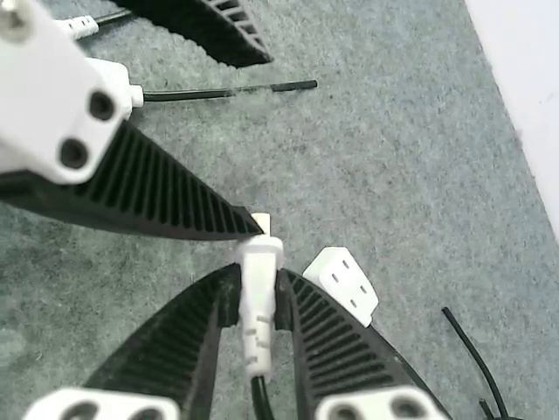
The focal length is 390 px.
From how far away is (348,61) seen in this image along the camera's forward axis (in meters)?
0.320

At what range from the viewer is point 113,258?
0.673 feet

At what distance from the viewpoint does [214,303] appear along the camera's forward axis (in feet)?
0.349

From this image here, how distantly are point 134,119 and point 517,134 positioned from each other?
0.384 meters

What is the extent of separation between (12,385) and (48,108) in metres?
0.169

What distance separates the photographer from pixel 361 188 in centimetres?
29.8

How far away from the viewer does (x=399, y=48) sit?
1.164ft

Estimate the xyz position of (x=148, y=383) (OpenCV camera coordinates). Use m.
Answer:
(-0.027, 0.033, 0.077)

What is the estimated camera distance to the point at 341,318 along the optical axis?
103 mm

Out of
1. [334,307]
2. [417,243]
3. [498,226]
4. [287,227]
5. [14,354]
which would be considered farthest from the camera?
[498,226]

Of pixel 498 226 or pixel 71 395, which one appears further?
pixel 498 226

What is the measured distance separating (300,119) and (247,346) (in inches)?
7.91

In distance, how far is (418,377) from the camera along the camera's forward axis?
0.278m

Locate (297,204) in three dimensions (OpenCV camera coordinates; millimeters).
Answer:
(6, -4, 267)

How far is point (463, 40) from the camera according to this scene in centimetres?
40.7

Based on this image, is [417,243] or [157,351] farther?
[417,243]

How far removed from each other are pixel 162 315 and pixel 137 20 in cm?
20.8

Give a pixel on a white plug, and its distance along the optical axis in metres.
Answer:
[259,306], 0.118 metres
